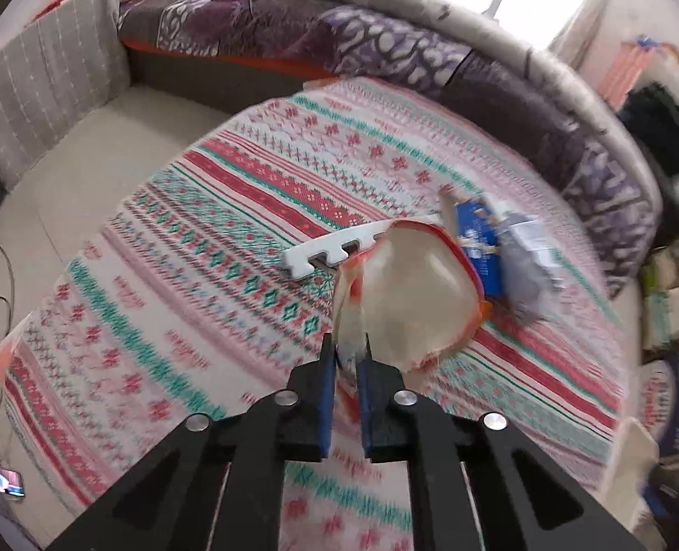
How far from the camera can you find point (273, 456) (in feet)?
0.189

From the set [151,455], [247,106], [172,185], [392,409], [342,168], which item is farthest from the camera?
[247,106]

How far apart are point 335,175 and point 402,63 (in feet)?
0.950

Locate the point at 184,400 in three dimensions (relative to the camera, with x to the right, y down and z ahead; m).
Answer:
(-0.105, 0.085, 0.161)

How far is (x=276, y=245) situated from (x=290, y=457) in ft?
0.582

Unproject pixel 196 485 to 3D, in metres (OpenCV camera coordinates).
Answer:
(-0.034, 0.049, 0.048)

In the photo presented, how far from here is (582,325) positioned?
0.806 ft

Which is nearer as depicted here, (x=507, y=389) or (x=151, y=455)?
(x=151, y=455)

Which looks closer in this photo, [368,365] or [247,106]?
[368,365]

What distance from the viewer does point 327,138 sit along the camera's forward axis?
0.292 metres

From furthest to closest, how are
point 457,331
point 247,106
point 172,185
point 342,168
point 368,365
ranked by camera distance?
point 247,106, point 342,168, point 172,185, point 457,331, point 368,365

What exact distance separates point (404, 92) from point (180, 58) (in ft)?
2.229

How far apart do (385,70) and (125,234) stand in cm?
44.3

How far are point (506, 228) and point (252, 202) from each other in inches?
8.97

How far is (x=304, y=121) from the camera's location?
0.299 m

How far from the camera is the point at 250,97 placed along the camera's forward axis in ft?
1.893

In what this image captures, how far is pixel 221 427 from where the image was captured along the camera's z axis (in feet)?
0.231

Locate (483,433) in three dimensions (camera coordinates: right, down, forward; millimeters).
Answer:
(39, 43, 62)

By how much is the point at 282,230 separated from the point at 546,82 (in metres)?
0.534

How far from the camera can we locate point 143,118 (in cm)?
65.9

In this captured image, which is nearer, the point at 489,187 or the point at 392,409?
the point at 392,409

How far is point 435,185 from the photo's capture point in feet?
0.919

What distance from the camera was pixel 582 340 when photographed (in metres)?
0.237
